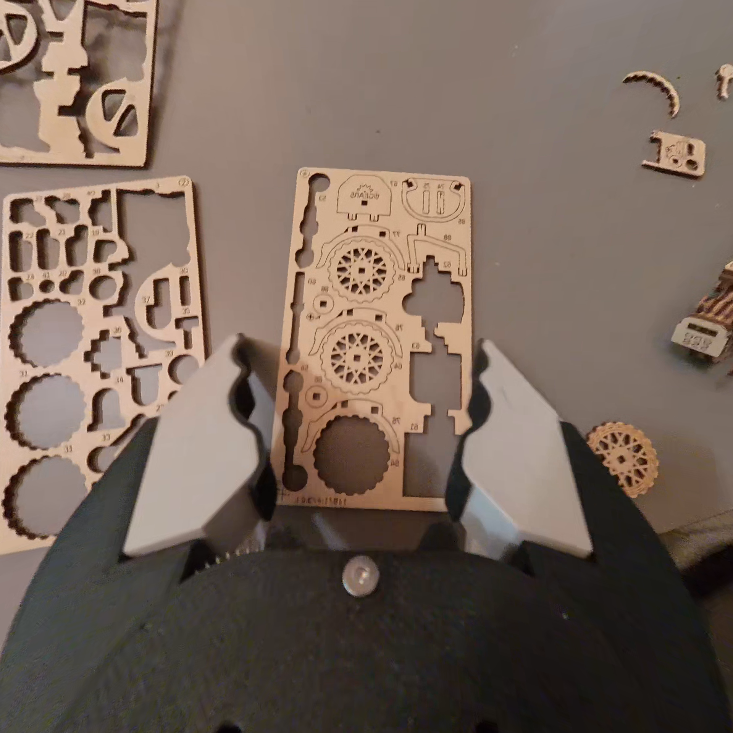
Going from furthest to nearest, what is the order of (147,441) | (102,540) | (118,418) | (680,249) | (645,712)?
(680,249), (118,418), (147,441), (102,540), (645,712)

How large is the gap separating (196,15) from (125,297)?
0.562 feet

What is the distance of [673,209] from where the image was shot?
164 mm

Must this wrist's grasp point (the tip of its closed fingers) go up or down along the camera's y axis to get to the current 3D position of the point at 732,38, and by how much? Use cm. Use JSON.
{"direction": "up", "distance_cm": 18.0}

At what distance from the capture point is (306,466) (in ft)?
0.453

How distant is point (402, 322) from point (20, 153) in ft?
0.688

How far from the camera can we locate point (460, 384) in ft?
0.482

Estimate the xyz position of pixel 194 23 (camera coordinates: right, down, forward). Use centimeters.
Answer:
(-9.8, -19.6, 17.5)

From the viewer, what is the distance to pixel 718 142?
17.1cm

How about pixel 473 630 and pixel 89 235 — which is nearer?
pixel 473 630

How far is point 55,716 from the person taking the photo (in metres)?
0.040

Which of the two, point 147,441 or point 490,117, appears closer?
point 147,441

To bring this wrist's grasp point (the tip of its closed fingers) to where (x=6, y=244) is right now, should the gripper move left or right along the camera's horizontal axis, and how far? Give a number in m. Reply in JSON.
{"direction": "left", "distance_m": 0.172}

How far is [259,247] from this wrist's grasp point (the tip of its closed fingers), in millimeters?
71

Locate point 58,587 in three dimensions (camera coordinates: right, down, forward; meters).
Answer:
(-0.052, 0.037, 0.052)

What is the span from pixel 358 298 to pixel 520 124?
136mm

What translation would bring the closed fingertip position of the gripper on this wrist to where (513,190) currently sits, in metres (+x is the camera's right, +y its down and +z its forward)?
(0.078, -0.080, 0.012)

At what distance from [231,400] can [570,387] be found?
150 millimetres

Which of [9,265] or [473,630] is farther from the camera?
[9,265]

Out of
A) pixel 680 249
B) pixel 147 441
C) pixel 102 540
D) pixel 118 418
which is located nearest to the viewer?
pixel 102 540

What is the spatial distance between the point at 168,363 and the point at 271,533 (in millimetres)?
90

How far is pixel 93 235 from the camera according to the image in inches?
5.90

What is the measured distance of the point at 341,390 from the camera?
145 millimetres

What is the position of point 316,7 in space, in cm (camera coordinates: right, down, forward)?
(-2.9, -21.0, 17.9)

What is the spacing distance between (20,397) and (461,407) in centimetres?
20.2

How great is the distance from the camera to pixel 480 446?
7.8cm

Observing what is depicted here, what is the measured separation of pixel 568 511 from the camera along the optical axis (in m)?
0.064
